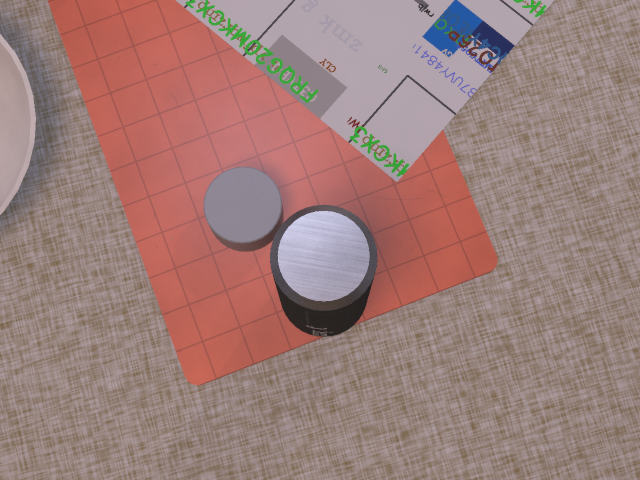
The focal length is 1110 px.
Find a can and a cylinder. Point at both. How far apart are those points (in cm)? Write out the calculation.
Can: pixel (323, 269), depth ~ 54.3 cm
Cylinder: pixel (243, 208), depth ~ 65.6 cm
Offset in the image plane ~ 5.7 cm
Depth offset = 65.6 - 54.3 = 11.3 cm
Straight-line distance = sqrt(offset in the image plane**2 + depth offset**2) = sqrt(5.7**2 + 11.3**2) = 12.7 cm
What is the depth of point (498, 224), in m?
0.687
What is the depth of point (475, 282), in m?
0.680
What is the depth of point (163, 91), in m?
0.700
